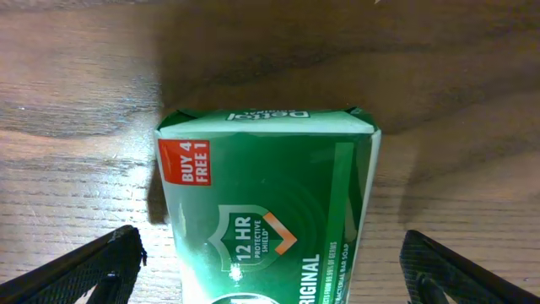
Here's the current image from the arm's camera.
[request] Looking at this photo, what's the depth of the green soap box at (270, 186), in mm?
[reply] 68 mm
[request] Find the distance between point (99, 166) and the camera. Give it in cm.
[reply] 9.6 cm
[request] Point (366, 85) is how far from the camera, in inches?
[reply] 3.3 in
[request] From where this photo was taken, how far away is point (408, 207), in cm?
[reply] 10.1 cm
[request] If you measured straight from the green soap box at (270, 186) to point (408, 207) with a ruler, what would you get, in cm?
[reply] 6.3 cm
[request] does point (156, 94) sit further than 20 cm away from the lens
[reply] no
